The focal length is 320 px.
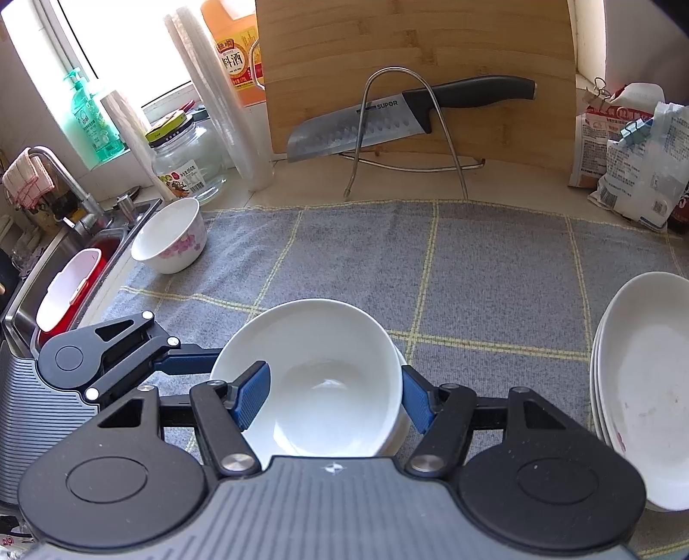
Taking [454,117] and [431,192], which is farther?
[431,192]

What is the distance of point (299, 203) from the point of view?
0.392 meters

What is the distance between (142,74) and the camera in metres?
0.534

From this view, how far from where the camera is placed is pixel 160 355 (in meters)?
0.166

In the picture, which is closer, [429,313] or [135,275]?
[429,313]

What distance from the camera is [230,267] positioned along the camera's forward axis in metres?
0.343

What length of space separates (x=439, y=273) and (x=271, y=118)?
280 mm

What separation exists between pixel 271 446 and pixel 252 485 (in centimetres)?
11.5

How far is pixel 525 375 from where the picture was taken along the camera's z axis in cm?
19.6

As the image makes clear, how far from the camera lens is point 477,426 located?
0.273 feet

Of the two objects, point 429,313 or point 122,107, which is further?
point 122,107

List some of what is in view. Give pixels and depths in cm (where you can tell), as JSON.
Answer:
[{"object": "bamboo cutting board", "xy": [414, 65], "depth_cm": 25.0}, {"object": "sink", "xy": [37, 293]}, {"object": "flowered bowl", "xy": [170, 235]}, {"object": "knife", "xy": [405, 116], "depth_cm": 27.9}]

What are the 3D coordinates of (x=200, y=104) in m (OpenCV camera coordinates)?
(-0.259, -0.372, 0.507)

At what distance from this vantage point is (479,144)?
267mm

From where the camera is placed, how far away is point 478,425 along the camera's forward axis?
83 mm

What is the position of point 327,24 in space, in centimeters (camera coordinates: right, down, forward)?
(-0.5, -29.5, 25.7)

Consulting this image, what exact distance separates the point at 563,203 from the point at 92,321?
0.651 meters

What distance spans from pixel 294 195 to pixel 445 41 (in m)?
0.268
